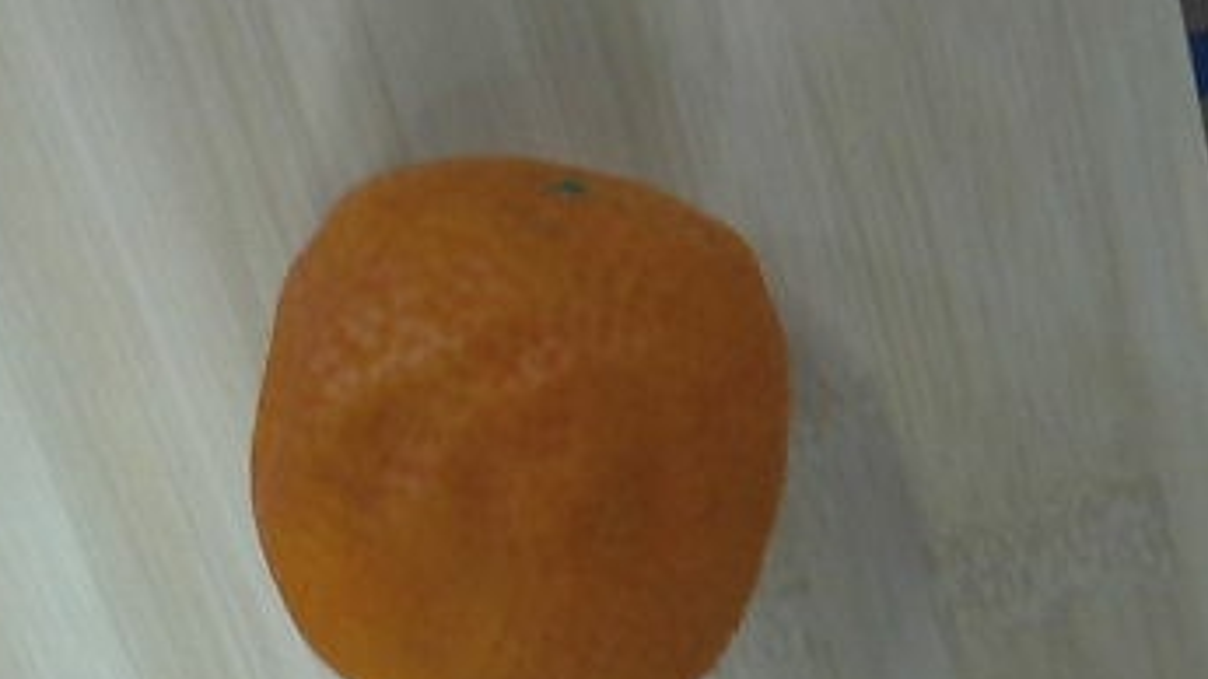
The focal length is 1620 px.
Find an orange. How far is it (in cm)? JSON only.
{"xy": [519, 442], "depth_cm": 18.7}
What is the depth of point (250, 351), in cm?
25.8
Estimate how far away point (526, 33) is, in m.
0.24
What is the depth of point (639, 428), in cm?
18.8
